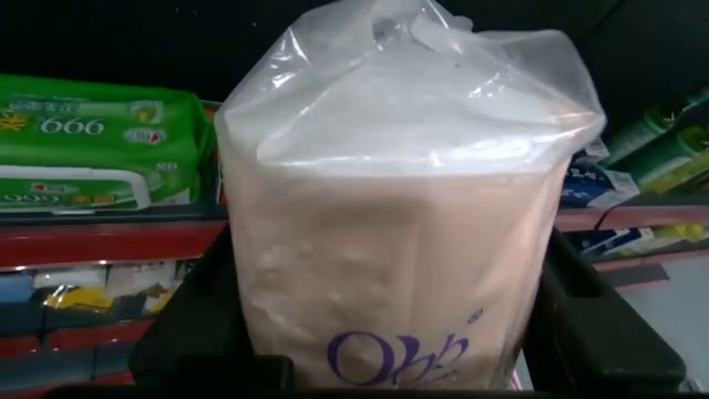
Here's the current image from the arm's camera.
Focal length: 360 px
The distance from the camera to the spot at pixel (208, 51) comes out to 47.0 centimeters.
distance from the spot at pixel (162, 201) to the spot at pixel (207, 44) is roughly 25.8 centimeters
The distance from the camera to the spot at pixel (178, 32) comes out to 45.0 centimeters.
The z-distance from the camera to the spot at pixel (207, 44) is 46.6 centimeters.
